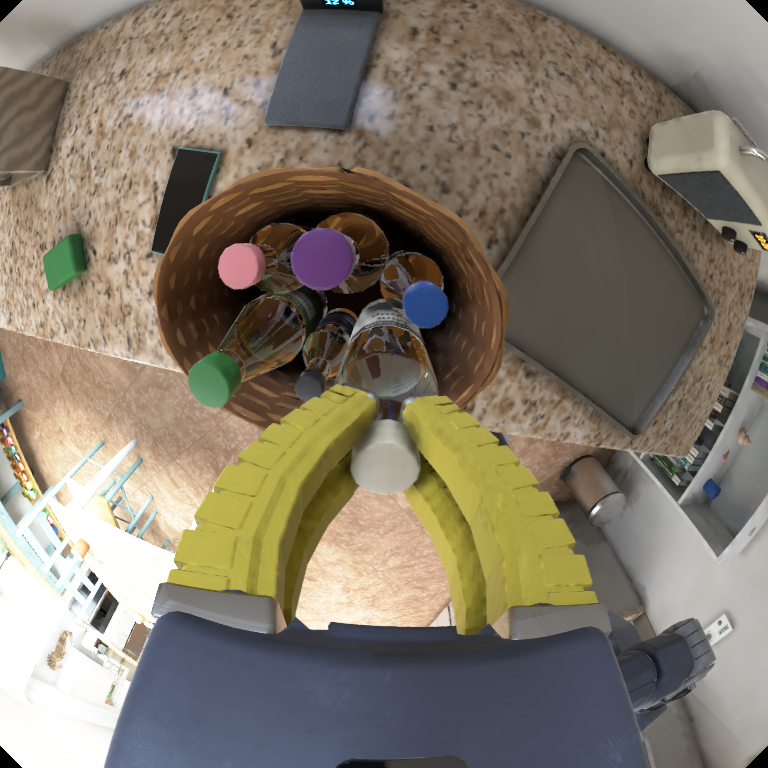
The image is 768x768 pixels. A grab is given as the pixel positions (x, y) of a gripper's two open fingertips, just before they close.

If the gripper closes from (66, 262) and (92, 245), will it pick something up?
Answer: No

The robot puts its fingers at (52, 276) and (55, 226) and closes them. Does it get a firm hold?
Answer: No

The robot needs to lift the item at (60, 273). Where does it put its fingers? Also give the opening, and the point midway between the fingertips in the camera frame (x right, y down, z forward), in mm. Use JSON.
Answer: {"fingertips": [[76, 283], [80, 229]], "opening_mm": 87, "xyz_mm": [-480, -199, 304]}

